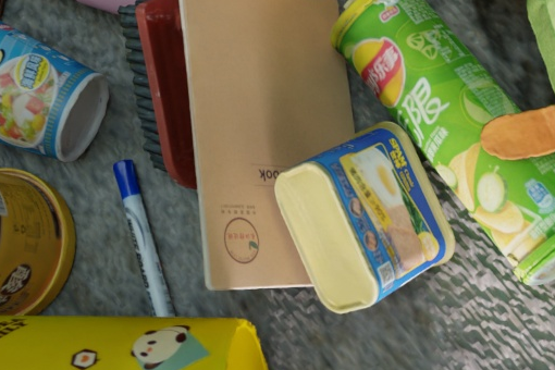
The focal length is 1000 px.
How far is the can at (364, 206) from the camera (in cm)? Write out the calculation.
Edge pixels: (327, 150), (393, 292)
Real size ≈ 10.0 cm
Size in the image = √((393 − 327)² + (292 − 150)²) = 157 px
Distance = focal length × real size ÷ size in the image = 1000 × 10.0 ÷ 157 = 63.7 cm
